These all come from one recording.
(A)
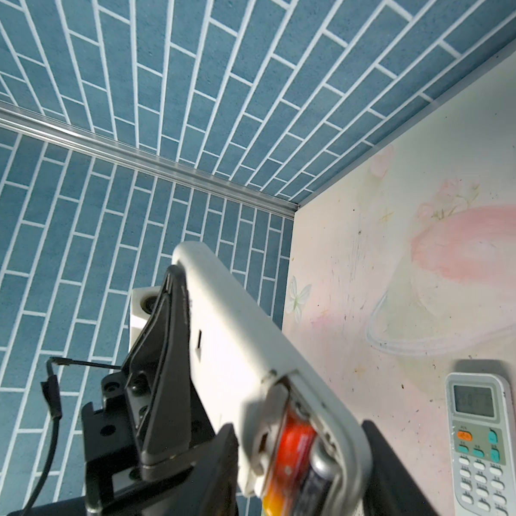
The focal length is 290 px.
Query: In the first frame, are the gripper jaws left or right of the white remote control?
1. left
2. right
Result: 1
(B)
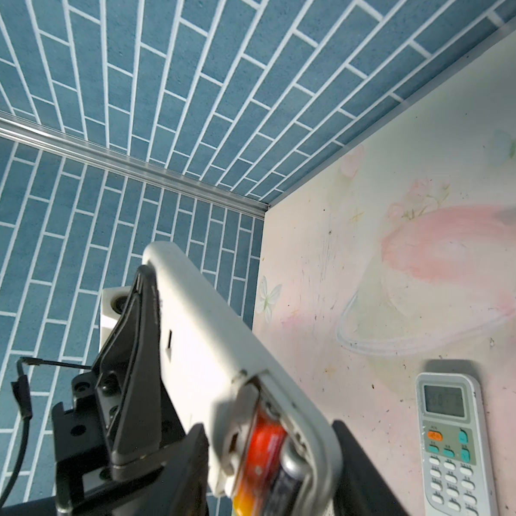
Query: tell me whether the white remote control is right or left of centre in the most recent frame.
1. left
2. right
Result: 2
